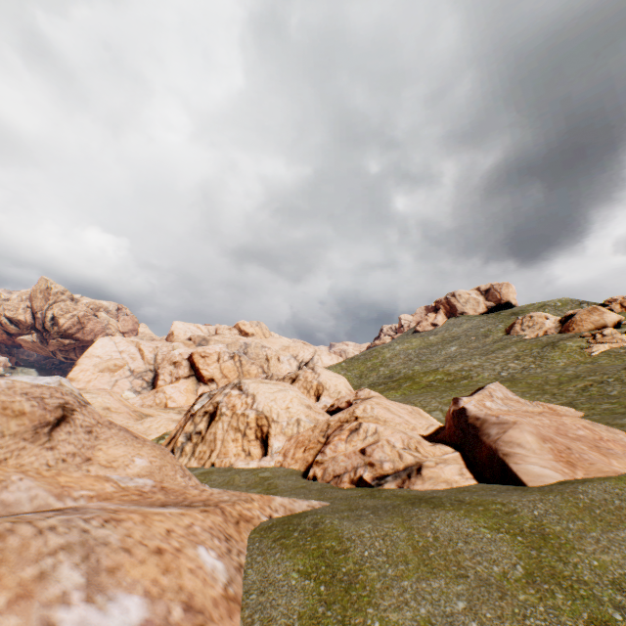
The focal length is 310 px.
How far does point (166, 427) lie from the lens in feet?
93.0

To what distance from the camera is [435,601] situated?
374cm

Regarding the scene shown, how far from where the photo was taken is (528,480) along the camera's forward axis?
756cm

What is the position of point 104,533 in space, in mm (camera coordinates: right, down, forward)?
(-2606, 2753, 3906)

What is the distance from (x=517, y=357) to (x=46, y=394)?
61970 millimetres

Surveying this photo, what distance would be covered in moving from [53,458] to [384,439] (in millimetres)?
11104

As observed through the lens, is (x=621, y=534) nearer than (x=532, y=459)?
Yes

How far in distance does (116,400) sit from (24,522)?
40.0 metres

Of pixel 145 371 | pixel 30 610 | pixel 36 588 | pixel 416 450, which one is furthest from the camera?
pixel 145 371

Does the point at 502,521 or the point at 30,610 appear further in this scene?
the point at 502,521

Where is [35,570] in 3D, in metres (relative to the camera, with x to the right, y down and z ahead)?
(-2.69, 2.50, 3.03)

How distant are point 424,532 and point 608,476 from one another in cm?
484

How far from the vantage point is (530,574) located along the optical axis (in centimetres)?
404

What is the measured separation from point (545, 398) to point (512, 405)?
14.1 meters

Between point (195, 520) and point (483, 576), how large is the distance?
4.38 metres

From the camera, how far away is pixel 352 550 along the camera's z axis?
482 cm

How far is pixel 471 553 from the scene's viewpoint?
455 centimetres

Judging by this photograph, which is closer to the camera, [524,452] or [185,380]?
[524,452]

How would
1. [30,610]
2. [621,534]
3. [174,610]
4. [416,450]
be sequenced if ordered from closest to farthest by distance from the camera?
[30,610] < [174,610] < [621,534] < [416,450]

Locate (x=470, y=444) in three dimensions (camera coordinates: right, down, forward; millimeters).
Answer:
(5855, 4876, 11602)

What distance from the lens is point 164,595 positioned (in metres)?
3.45

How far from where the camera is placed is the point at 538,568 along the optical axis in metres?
4.12

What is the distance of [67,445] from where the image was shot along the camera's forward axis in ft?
31.3
